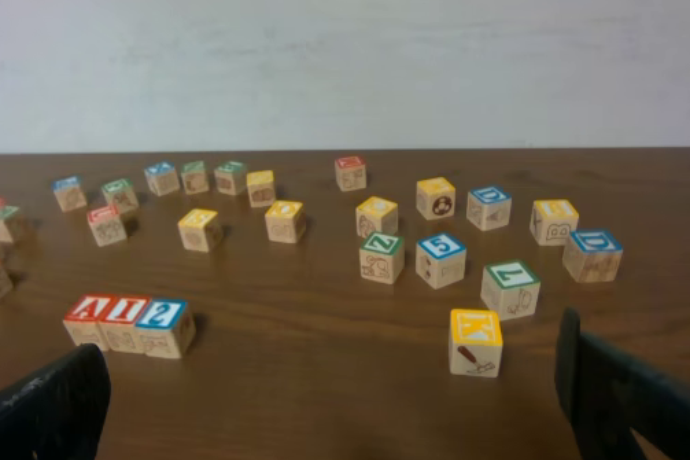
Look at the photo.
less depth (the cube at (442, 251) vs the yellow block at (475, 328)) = The yellow block
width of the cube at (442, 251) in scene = 1.5 inches
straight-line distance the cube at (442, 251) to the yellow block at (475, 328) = 3.3 inches
